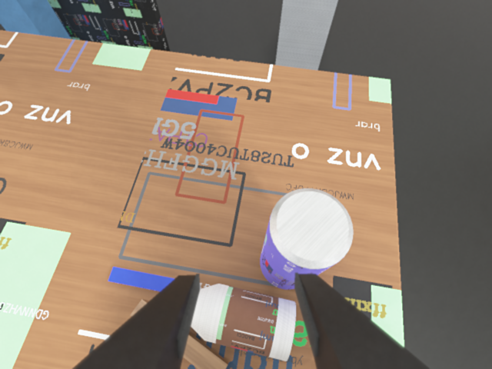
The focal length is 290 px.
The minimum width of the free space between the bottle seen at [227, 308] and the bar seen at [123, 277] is 14 millimeters.
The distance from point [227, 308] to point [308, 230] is 110 millimeters.
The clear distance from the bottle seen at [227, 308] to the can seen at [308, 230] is 11 millimeters.
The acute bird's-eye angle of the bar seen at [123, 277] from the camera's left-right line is 10°.
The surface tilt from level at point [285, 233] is 0°.
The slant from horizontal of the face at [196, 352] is 0°.
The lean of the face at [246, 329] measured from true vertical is 72°.
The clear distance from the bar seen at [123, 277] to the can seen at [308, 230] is 85 millimeters.
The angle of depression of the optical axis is 65°.
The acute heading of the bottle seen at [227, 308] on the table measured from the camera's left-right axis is 13°.
